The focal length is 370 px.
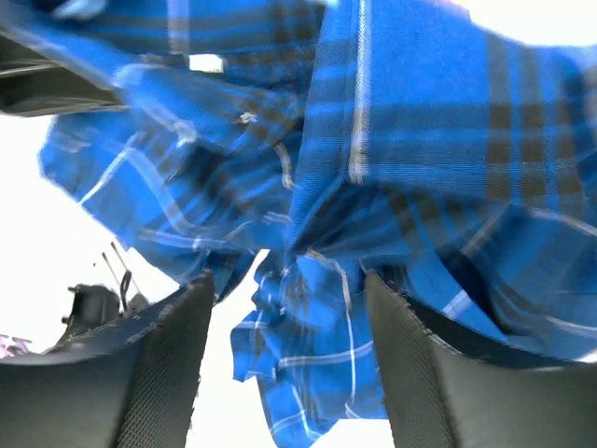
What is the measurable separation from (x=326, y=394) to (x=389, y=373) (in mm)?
249

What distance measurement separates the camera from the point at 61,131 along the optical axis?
205mm

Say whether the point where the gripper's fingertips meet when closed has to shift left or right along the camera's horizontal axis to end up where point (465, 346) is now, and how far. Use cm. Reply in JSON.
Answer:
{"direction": "right", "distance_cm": 3.9}

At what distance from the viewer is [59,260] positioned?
75.4cm

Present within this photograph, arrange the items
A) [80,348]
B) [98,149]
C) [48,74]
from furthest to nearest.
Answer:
[98,149], [48,74], [80,348]

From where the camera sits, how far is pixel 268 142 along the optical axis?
15.5 cm

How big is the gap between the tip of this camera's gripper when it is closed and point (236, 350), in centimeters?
35.1

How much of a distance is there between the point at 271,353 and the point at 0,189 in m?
0.584

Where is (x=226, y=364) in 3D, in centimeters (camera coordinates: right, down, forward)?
(-9.8, 18.6, 49.5)

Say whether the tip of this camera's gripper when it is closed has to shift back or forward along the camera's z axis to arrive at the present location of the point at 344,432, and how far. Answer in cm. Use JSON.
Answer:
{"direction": "forward", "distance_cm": 22.3}

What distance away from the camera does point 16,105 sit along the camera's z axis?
0.191m

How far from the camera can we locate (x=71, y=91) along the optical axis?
0.602ft

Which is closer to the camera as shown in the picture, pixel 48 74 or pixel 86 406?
pixel 86 406

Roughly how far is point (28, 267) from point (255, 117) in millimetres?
781

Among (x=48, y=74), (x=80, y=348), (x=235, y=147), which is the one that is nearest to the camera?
(x=80, y=348)

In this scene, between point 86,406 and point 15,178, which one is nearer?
point 86,406

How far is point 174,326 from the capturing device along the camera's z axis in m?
0.099

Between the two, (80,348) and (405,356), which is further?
(405,356)

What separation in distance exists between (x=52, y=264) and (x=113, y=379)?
32.85 inches

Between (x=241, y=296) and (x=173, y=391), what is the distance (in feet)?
1.435

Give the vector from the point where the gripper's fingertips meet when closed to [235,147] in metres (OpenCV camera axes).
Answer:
(-0.023, -0.053, 0.004)

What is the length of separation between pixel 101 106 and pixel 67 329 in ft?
1.259

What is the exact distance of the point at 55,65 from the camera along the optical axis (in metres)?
0.172

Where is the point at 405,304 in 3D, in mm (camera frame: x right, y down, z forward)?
(31, 22, 105)

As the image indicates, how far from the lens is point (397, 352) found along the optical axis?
0.348 ft

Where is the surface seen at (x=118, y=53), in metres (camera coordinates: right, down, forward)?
(-0.077, -0.074, 0.154)

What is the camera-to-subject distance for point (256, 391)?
0.448 m
